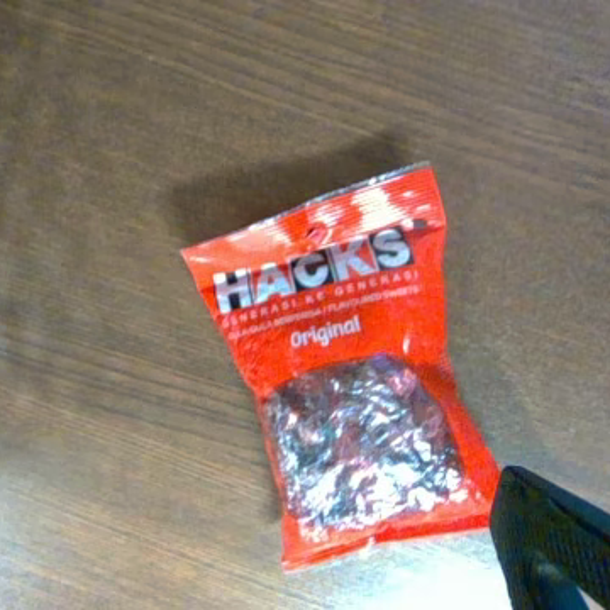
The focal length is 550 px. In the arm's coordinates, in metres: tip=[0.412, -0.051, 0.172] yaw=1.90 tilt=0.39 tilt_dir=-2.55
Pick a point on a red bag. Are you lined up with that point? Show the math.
Red bag: pixel (319, 282)
Where the gripper would land: (257, 354)
Error right in the picture ≈ 0.026 m
Error up in the picture ≈ 0.032 m
Picture right, in the arm's axes = (cos(yaw), sin(yaw)) = (cos(1.90), sin(1.90)) = (-0.323, 0.946)
Picture up, in the arm's axes = (-sin(yaw), cos(yaw)) = (-0.946, -0.323)
Move = error right * picture right + error up * picture up = 0.026 * (-0.323, 0.946) + 0.032 * (-0.946, -0.323) = (-0.039, 0.014) m
New position = tip + move = (0.412, -0.051) + (-0.039, 0.014) = (0.373, -0.037) m
Distance to move = sqrt((-0.039)^2 + 0.014^2) = 0.041 m
Lined up (within 0.02 m)? 0.041 >= 0.02, so no
